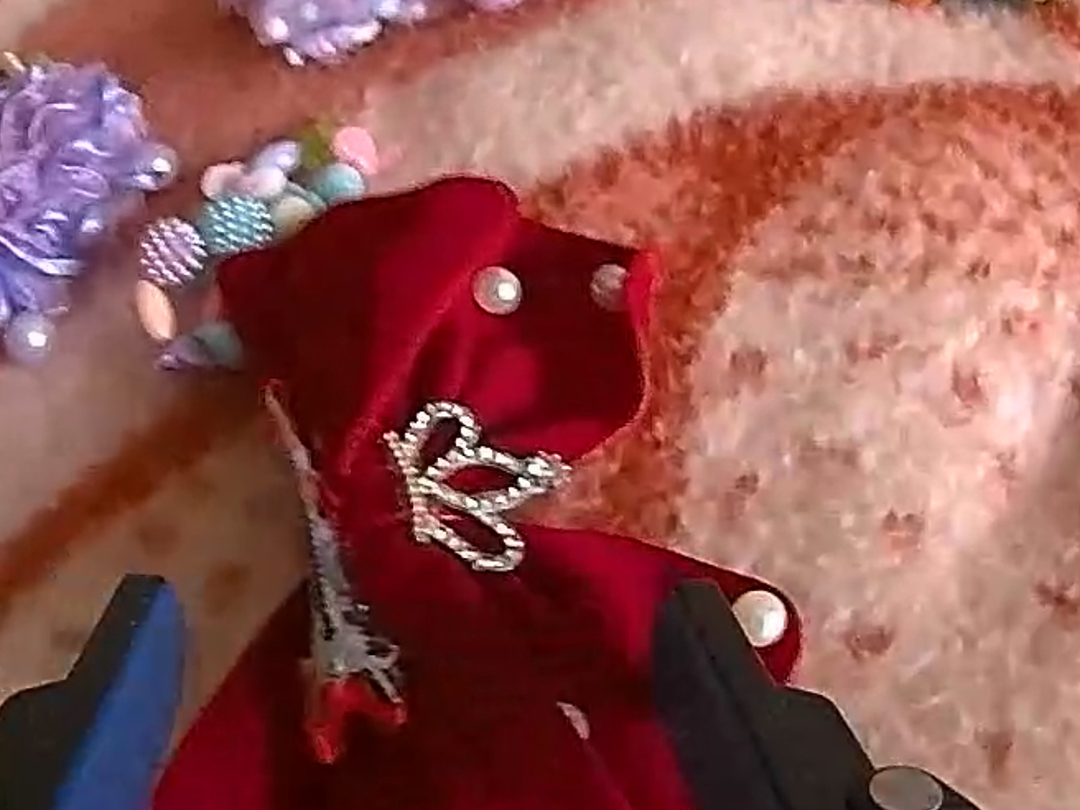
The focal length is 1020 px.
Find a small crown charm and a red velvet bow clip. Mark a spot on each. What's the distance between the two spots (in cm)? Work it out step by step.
Small crown charm: at (448, 516), depth: about 13.4 cm
Red velvet bow clip: at (430, 769), depth: about 11.2 cm
Difference in the image plane: about 2.7 cm
Depth difference = 13.4 - 11.2 = 2.2 cm
Distance = sqrt(difference in the image plane^2 + depth difference^2) = sqrt(2.7^2 + 2.2^2) = 3.5 cm
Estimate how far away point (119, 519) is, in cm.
17.3
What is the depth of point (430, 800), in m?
0.111
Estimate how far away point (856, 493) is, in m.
0.143
